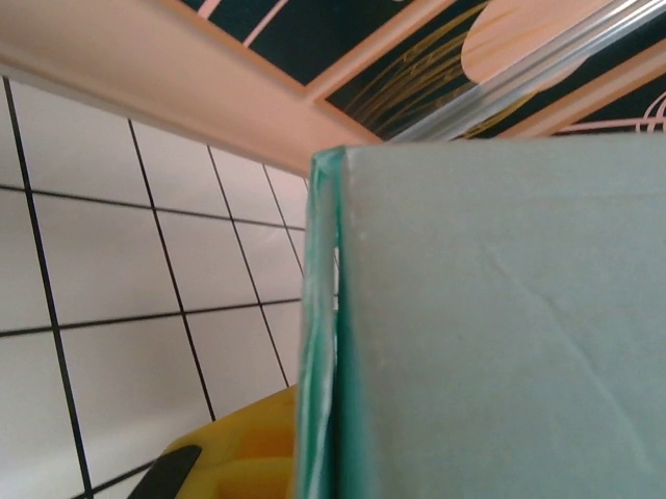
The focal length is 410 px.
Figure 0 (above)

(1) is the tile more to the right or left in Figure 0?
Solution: left
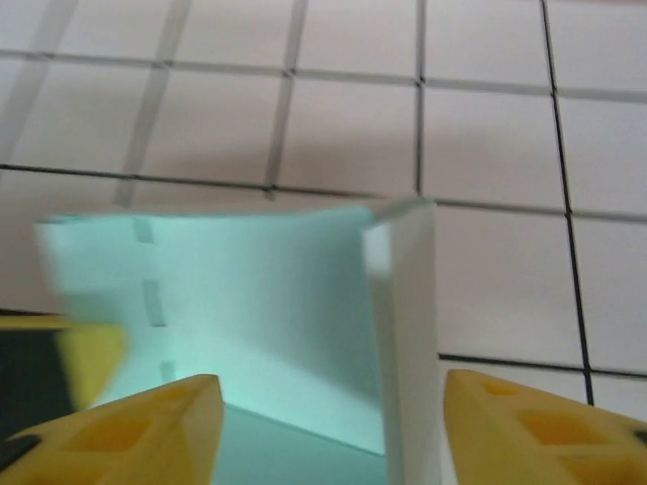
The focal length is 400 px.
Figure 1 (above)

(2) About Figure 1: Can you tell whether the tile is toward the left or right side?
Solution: right
